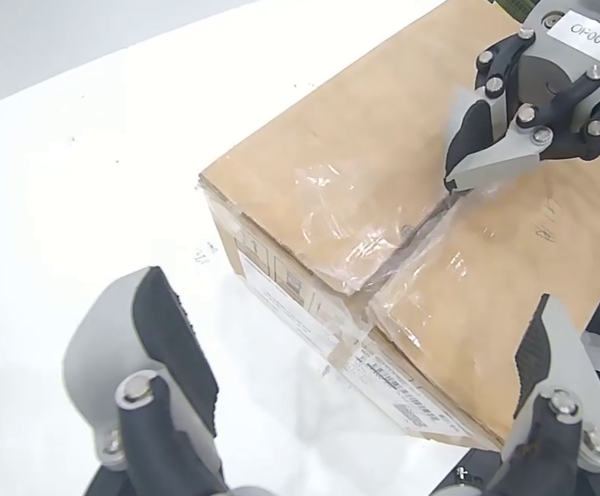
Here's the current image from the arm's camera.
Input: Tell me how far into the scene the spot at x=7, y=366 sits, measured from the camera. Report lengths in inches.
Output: Relative to the camera, the spot at x=7, y=366 sits at a depth of 13.3 in.
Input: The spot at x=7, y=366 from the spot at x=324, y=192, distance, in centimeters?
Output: The segment joining the spot at x=7, y=366 and the spot at x=324, y=192 has a length of 32.3 cm.
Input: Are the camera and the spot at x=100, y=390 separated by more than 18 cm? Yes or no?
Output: no
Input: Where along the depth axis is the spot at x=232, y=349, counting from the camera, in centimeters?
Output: Looking through the camera, the spot at x=232, y=349 is about 34.8 cm away.
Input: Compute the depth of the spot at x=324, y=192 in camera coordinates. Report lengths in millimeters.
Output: The spot at x=324, y=192 is at a depth of 228 mm.
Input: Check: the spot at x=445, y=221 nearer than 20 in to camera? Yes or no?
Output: yes
